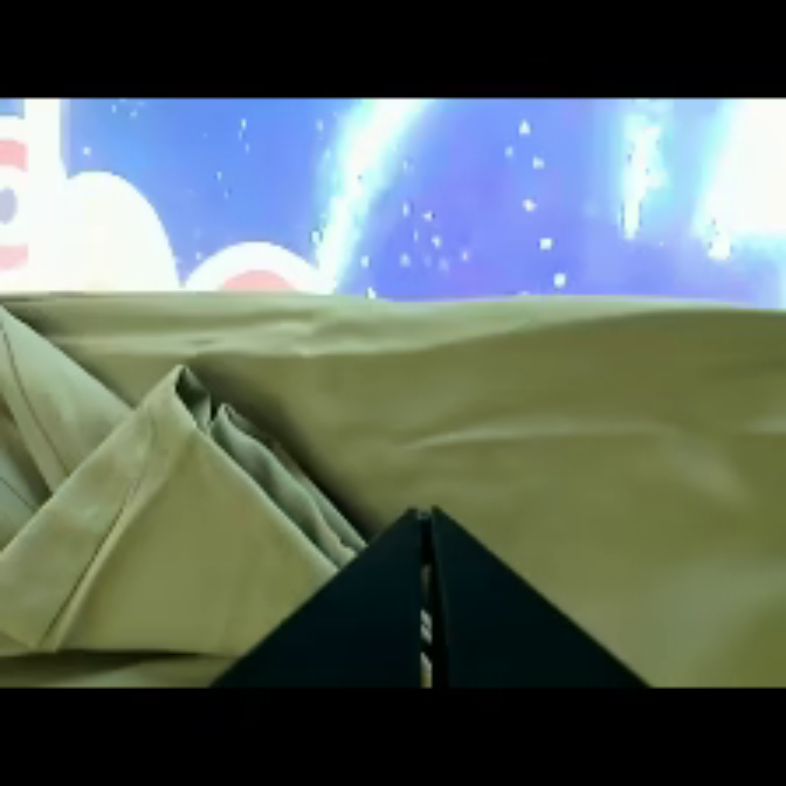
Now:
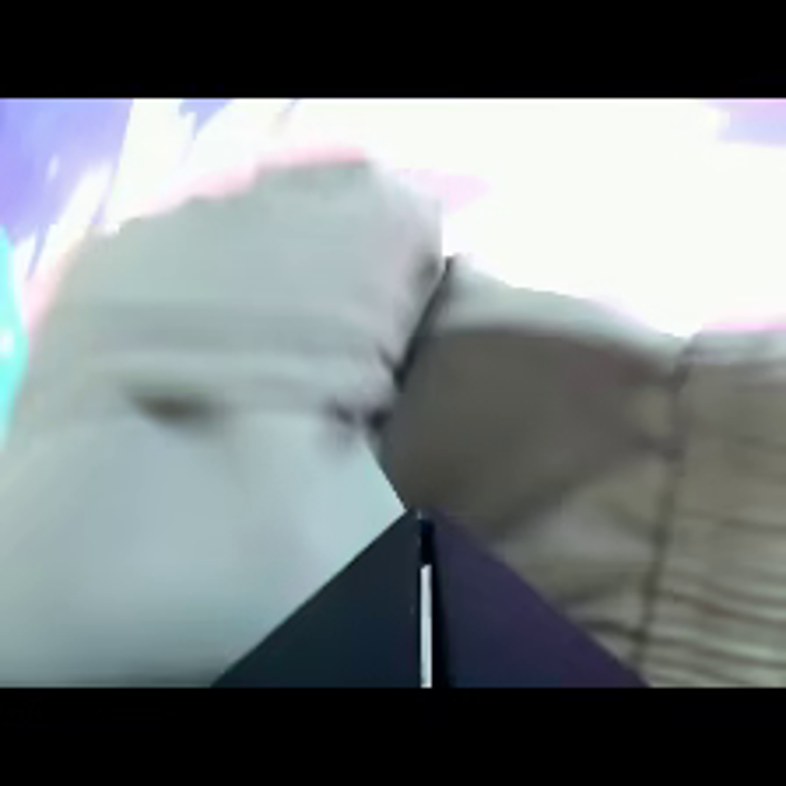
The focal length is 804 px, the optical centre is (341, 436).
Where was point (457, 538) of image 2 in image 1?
on the gripper
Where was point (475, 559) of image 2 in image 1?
on the gripper
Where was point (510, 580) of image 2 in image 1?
on the gripper
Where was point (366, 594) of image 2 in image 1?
on the gripper
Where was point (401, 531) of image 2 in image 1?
on the gripper
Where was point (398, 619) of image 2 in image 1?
on the gripper
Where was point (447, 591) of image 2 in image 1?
on the gripper
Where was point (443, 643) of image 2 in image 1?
on the gripper
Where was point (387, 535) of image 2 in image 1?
on the gripper
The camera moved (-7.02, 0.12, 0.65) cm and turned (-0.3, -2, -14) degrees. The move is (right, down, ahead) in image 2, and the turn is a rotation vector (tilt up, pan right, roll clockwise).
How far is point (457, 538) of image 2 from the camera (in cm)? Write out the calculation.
In image 1: it moves with the camera, so can't triangulate
Estimated depth ≈ 14.7 cm
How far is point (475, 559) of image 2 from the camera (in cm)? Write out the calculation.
In image 1: it moves with the camera, so can't triangulate
Estimated depth ≈ 13.6 cm
